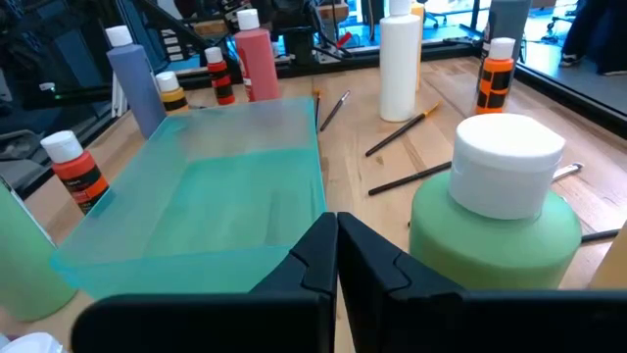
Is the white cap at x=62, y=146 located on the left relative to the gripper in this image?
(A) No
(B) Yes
B

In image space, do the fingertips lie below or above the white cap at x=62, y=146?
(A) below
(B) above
A

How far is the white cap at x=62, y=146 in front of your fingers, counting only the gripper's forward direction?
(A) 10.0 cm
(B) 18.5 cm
B

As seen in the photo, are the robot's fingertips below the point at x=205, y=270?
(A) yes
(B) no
B

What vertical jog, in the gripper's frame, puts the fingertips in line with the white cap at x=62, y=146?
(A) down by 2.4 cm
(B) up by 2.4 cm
A

